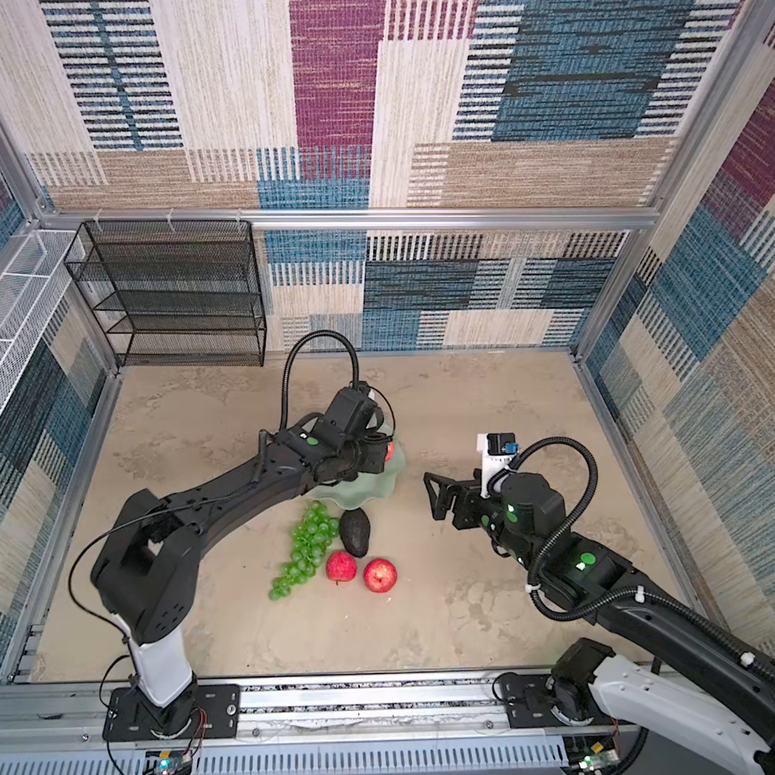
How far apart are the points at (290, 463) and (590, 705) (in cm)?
51.6
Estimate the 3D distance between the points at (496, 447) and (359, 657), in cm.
41.6
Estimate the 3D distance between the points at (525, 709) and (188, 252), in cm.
103.1
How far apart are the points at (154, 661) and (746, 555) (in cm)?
90.2
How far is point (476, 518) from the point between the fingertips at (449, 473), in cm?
11.1
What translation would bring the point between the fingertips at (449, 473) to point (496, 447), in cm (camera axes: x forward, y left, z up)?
-12.0, -3.5, 5.3
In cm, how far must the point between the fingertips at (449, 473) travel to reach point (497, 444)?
13.9
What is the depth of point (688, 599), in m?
0.897
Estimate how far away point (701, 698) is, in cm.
54.6
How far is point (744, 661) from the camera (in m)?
0.455
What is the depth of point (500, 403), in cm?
114.6
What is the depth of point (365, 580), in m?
0.843
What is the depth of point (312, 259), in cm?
106.9
